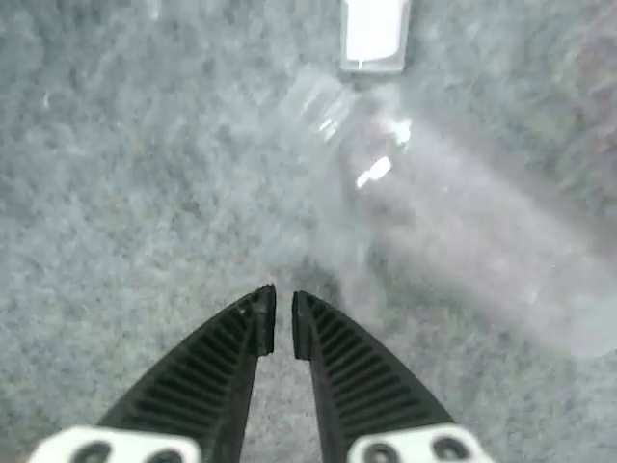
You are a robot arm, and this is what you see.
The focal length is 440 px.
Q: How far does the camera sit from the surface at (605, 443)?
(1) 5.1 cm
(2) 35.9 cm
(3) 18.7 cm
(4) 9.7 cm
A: 3
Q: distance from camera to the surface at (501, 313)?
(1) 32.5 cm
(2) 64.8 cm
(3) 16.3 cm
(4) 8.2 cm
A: 3
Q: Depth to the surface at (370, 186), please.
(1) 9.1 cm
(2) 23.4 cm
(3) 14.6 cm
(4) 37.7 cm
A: 3
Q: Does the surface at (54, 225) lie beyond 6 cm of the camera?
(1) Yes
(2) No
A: 1
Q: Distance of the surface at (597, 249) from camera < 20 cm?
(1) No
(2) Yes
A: 2
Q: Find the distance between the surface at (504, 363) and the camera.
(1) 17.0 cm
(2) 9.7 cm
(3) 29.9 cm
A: 1
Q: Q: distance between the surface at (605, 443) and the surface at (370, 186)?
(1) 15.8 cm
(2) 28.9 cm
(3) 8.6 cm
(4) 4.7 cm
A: 1
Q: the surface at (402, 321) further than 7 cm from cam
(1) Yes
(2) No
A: 1
